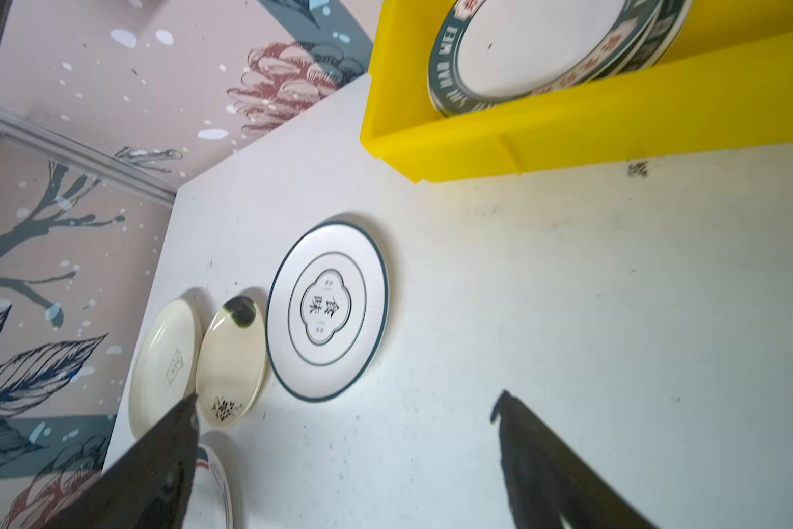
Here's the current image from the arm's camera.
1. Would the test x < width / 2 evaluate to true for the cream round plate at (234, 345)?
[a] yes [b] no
[a]
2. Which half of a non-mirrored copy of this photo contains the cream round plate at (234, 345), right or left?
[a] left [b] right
[a]
